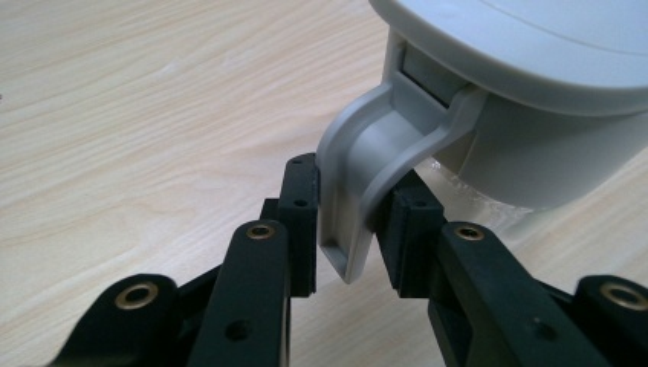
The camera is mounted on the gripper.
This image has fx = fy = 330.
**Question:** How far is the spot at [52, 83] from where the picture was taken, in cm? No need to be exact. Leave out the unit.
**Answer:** 23

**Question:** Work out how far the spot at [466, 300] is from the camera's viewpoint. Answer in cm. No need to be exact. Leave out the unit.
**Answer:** 6

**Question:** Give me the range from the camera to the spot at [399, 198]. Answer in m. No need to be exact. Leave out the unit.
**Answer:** 0.08

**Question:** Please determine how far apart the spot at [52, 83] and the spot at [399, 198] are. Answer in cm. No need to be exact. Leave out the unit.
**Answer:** 27

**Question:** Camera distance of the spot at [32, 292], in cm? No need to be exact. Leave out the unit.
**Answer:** 16

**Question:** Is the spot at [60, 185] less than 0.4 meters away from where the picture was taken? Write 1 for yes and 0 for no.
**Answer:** 1

